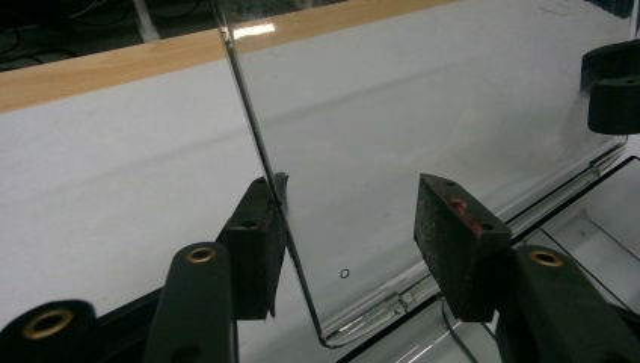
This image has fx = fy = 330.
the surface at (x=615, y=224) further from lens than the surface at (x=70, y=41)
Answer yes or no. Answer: no
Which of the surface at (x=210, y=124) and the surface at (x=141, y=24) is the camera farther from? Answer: the surface at (x=141, y=24)
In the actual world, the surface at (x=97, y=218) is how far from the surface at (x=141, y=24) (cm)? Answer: 149.5 centimeters
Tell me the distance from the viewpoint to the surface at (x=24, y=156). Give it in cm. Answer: 18.5 centimeters
